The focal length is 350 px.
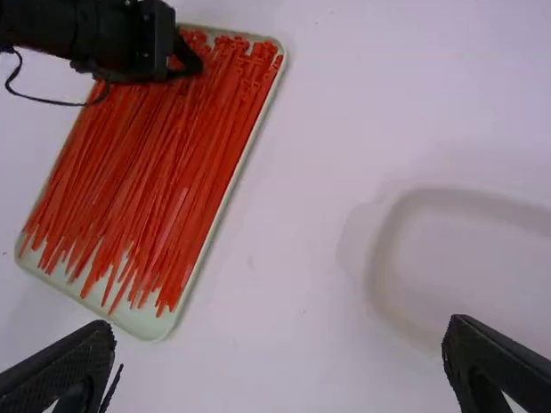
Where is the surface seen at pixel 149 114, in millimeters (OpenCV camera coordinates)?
(-161, -117, 445)

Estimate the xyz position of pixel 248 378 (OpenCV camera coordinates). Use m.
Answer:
(-0.026, 0.168, 0.337)

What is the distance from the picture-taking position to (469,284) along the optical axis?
0.30 metres

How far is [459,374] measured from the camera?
3.41 inches

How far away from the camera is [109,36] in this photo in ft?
0.98

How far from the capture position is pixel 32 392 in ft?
0.21

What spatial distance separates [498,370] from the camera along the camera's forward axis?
0.07m

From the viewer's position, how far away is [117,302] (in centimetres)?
39.8

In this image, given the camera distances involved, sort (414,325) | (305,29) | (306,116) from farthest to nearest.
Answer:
1. (305,29)
2. (306,116)
3. (414,325)

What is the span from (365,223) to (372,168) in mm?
78

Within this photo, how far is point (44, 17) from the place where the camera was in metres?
0.26

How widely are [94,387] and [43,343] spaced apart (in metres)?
0.42

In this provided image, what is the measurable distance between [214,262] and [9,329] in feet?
0.95

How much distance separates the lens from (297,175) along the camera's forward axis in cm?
37.5

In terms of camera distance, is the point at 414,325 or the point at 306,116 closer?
the point at 414,325

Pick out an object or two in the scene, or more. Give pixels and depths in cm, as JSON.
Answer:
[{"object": "white dish", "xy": [464, 260], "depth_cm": 30.5}]

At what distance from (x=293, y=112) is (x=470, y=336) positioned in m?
0.34

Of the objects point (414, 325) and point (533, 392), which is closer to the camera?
point (533, 392)
